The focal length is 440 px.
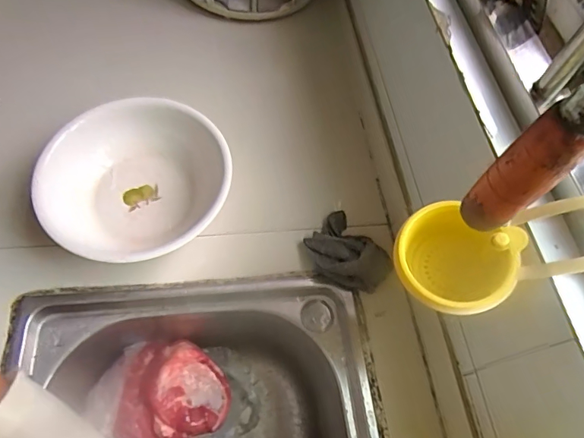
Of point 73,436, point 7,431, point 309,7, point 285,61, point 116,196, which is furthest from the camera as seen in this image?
point 285,61

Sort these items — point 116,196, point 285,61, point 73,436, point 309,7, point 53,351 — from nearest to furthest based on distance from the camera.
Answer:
1. point 73,436
2. point 53,351
3. point 116,196
4. point 309,7
5. point 285,61

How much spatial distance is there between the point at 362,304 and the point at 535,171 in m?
0.349

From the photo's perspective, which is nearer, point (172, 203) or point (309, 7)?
point (172, 203)

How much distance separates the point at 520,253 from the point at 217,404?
38.1 centimetres

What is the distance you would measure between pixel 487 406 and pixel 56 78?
1.109 meters

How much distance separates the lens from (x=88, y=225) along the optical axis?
48.1 cm

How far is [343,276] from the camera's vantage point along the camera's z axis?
1.701ft

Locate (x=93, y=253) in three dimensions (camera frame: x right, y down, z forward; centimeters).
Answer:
(-21.1, 3.6, 45.9)

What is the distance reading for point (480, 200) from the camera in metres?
0.253

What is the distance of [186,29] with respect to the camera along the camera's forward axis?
2.652ft

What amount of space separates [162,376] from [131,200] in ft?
0.709

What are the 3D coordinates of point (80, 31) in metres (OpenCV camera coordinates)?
(-0.504, -0.446, 0.990)

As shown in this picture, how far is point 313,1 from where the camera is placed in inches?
28.99

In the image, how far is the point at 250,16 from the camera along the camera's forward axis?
28.07 inches

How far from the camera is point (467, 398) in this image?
1.479 ft

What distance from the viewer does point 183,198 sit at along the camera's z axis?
1.883ft

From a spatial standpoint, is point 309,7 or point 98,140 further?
point 309,7

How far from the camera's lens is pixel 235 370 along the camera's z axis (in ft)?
2.079

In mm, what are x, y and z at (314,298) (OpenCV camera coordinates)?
(26, 94, 540)

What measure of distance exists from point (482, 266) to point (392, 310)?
0.163m

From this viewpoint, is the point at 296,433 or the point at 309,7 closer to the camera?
the point at 296,433

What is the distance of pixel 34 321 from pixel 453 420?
1.492 feet
